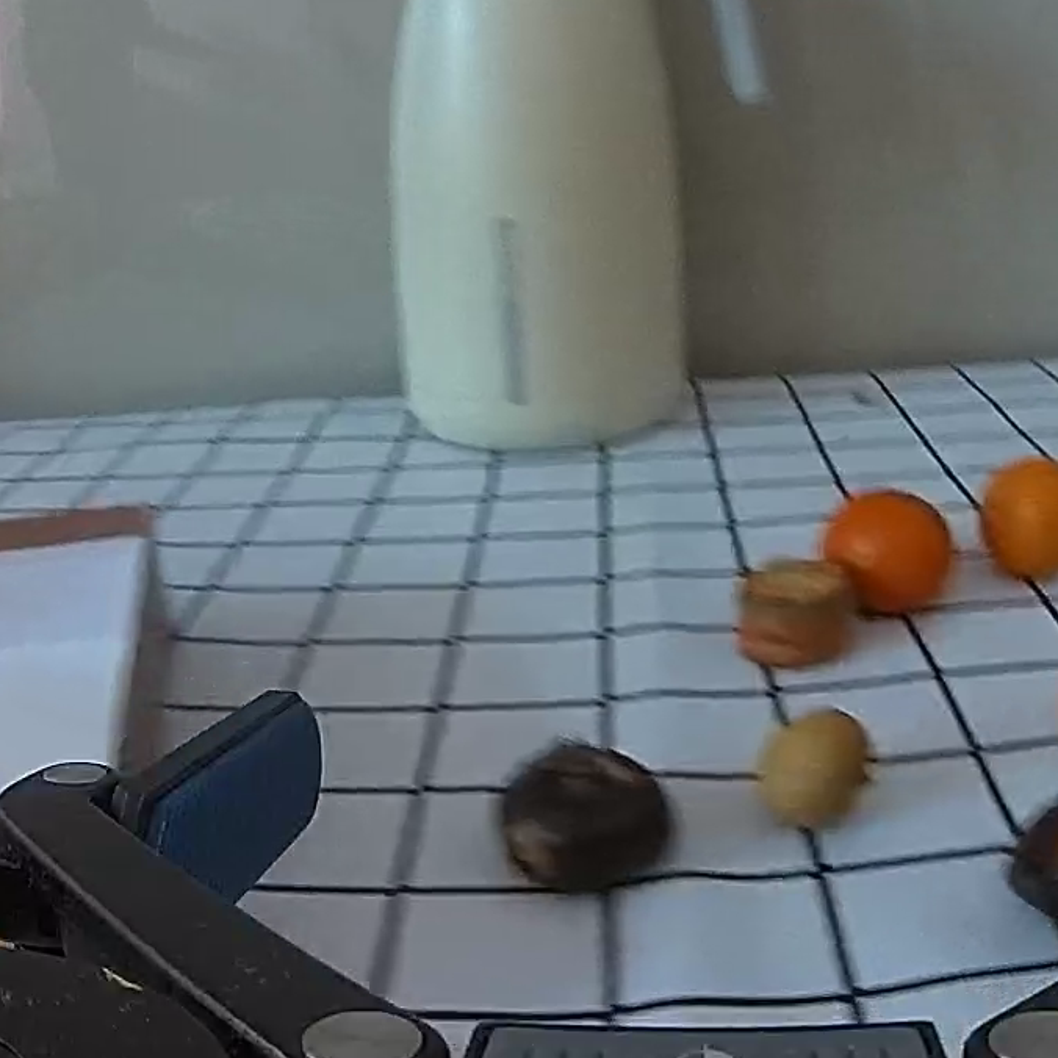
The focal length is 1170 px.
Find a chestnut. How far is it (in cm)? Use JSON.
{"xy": [584, 816], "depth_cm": 24.0}
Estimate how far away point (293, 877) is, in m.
0.244
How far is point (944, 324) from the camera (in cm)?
64.1
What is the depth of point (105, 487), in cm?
48.4
